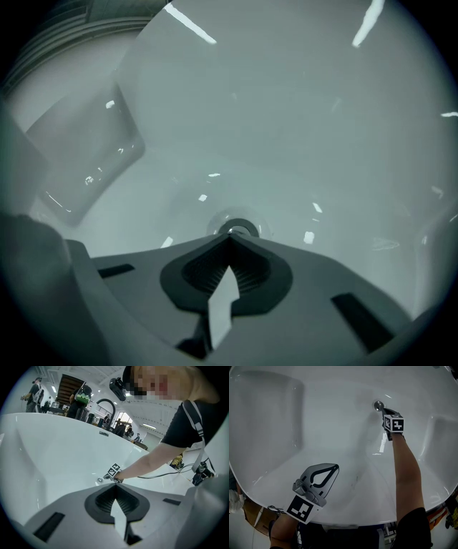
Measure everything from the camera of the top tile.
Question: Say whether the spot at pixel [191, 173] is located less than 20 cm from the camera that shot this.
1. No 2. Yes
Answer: 1. No

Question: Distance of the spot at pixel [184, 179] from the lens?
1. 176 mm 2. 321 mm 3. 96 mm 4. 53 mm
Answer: 2. 321 mm

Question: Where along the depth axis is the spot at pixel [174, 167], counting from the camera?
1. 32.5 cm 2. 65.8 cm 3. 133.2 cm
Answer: 1. 32.5 cm

